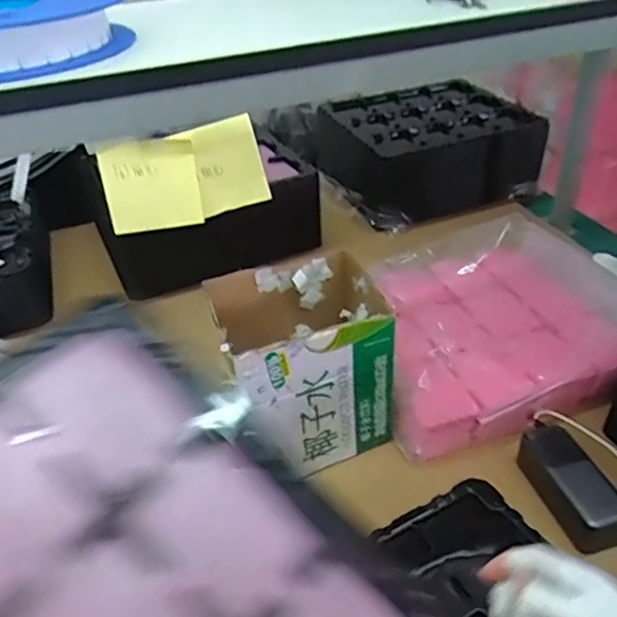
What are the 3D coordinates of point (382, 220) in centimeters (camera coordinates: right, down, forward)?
(14.6, -17.4, 117.4)

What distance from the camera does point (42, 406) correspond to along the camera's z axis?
0.357 meters

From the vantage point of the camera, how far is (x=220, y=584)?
13.44 inches

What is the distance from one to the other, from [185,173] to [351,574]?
1.096 feet

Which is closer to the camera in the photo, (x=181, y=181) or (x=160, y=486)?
(x=160, y=486)

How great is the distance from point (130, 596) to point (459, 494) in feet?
1.501

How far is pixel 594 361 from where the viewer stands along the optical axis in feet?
2.453

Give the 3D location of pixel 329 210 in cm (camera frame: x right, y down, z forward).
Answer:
(4.7, -21.7, 131.1)

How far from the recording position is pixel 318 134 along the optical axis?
130.6 cm

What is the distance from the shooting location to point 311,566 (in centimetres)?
36.1

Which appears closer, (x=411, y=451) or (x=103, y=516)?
(x=103, y=516)

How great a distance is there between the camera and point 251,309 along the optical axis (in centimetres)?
72.4

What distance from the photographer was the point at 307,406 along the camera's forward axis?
25.67 inches

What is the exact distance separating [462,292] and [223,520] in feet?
2.053

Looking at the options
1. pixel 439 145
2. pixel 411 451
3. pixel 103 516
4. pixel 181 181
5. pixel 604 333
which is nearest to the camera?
pixel 103 516

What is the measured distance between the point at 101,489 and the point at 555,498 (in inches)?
19.67

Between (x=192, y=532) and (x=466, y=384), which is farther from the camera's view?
(x=466, y=384)

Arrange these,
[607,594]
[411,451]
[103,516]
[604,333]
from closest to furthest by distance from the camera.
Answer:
1. [103,516]
2. [607,594]
3. [411,451]
4. [604,333]

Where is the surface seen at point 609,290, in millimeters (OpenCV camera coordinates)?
(424, -26, 835)

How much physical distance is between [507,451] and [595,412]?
12.0 centimetres

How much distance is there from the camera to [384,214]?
1159 mm

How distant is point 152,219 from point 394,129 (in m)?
0.800

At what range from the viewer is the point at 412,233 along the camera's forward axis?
3.770 ft
